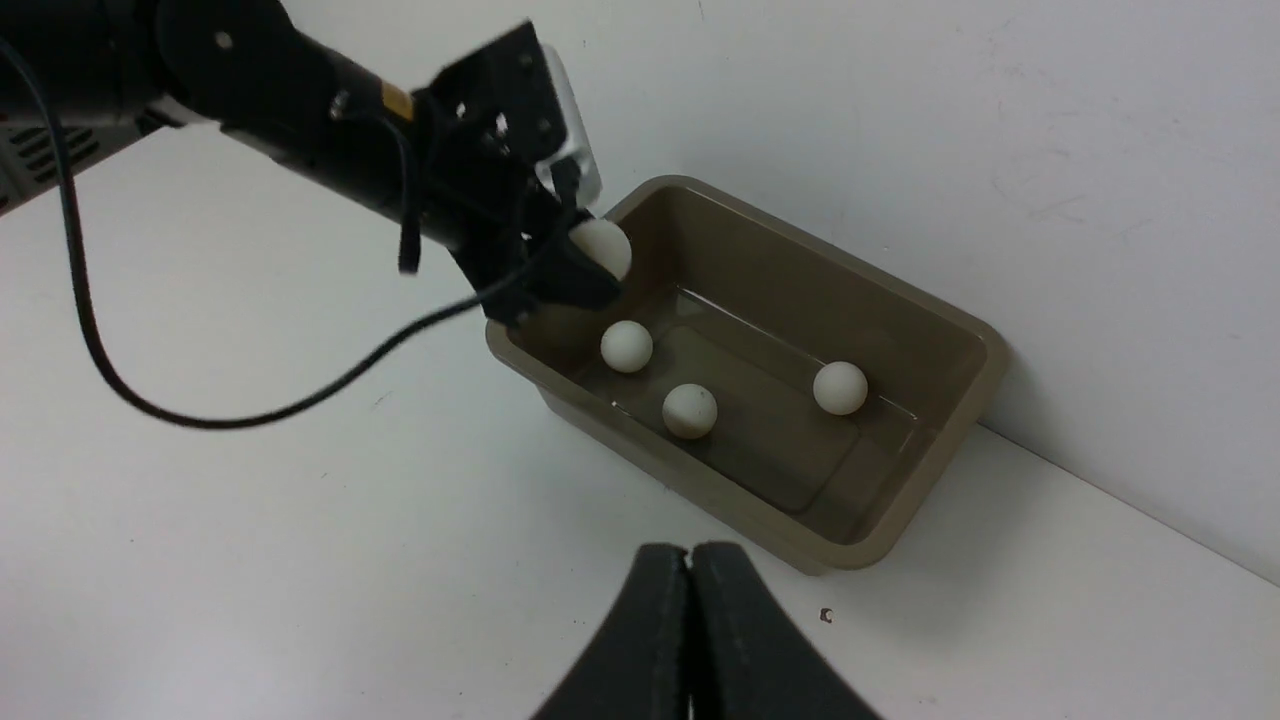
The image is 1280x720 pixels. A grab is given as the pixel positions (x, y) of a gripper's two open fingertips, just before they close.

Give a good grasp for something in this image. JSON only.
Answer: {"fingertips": [[345, 413], [362, 353]]}

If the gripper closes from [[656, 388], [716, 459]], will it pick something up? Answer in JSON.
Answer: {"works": true}

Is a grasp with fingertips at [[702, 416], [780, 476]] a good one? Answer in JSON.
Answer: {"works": false, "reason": "finger_hits_object"}

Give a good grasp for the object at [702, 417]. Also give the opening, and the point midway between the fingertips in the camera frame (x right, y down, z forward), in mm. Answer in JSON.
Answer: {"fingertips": [[649, 416], [727, 424]], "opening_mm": 60, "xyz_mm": [22, 33, 683]}

